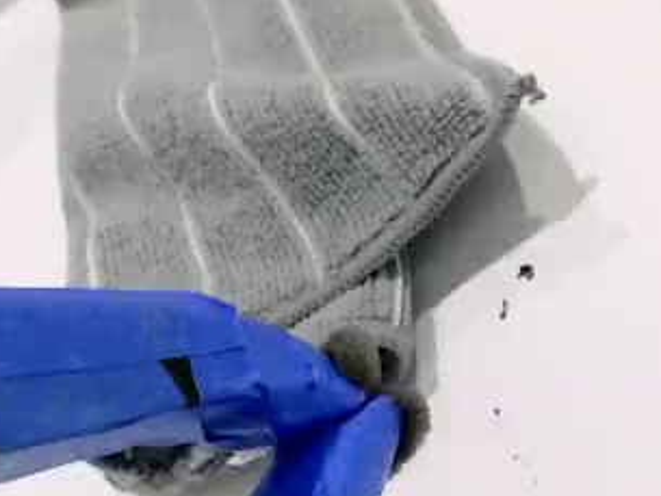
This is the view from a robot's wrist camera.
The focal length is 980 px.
The photo places the spot at (x=441, y=271) at a depth of 19.6cm.
Along the camera's viewing axis, the spot at (x=434, y=356) is 19.0cm out.
Measured point to point, the spot at (x=516, y=167) and the spot at (x=447, y=100) are 2.9cm apart.
The spot at (x=623, y=98) sits 18.1cm from the camera.
The distance separating the spot at (x=623, y=98) and the spot at (x=441, y=271) is roughly 4.9cm.
